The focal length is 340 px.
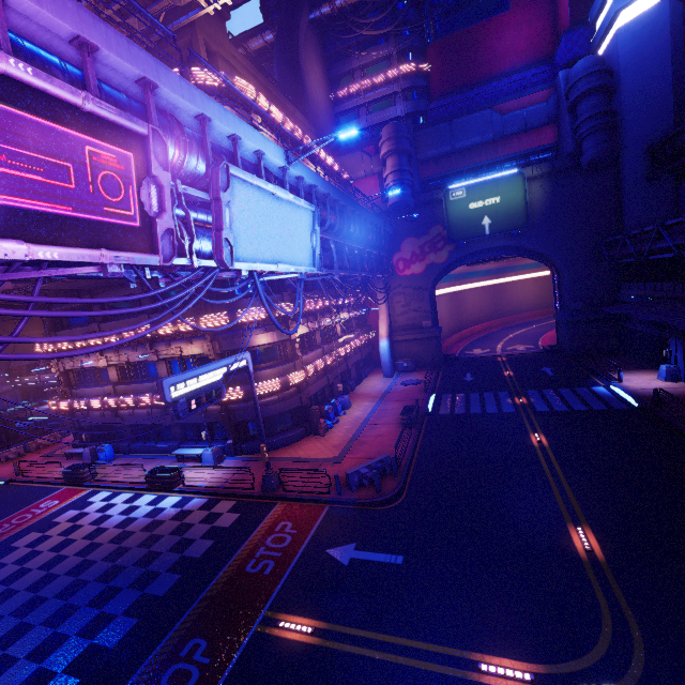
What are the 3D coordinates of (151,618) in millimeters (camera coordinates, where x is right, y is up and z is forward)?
(-6258, -9028, 11219)

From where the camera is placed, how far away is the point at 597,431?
18.7 meters

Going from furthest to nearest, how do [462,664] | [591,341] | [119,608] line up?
1. [591,341]
2. [119,608]
3. [462,664]

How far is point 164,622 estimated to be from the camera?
1098 cm

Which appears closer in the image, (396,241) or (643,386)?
(643,386)

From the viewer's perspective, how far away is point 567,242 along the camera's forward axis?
3281 centimetres

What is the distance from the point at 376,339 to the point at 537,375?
1843cm

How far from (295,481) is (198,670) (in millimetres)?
8090

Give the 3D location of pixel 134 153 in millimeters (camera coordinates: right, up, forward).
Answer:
(-4568, 4145, 7516)

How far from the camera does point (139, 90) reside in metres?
8.87

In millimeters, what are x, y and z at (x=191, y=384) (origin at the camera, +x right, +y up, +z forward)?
(-5925, -1654, 13398)

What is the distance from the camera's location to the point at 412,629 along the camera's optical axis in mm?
9469

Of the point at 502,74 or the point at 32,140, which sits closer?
the point at 32,140

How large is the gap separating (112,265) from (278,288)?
15.6 metres

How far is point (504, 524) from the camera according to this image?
1287 centimetres

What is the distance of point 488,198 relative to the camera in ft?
111

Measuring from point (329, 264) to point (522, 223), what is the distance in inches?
900

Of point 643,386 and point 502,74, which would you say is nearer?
point 643,386

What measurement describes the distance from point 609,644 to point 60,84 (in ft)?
54.6

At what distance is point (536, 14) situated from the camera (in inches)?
1533

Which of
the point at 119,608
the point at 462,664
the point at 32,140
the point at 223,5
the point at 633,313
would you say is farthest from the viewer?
the point at 223,5

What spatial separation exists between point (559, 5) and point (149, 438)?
5879 cm

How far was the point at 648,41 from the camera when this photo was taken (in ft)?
88.6
